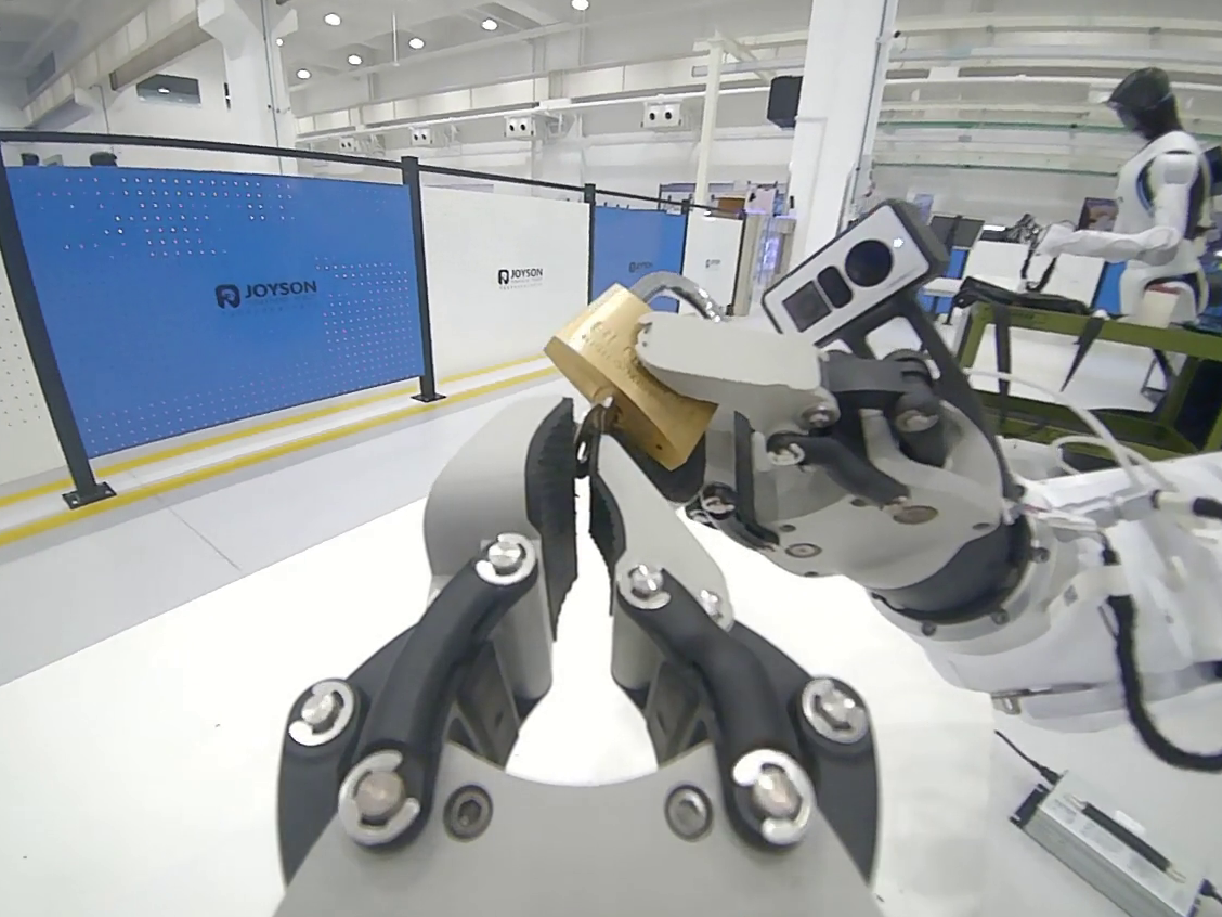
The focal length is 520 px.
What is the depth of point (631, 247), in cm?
412.1
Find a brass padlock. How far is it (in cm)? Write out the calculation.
Location: (619, 364)
Endpoints: (579, 313), (700, 436)
Size in the image = √((700 - 579)² + (436 - 313)²) = 173 px
Physical size ≈ 4.3 cm
Distance = focal length × physical size / size in the image = 520 × 4.3 / 173 = 12.9 cm
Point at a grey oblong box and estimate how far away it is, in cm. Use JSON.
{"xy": [1110, 864], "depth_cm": 73.6}
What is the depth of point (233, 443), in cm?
207.2
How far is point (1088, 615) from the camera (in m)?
0.182
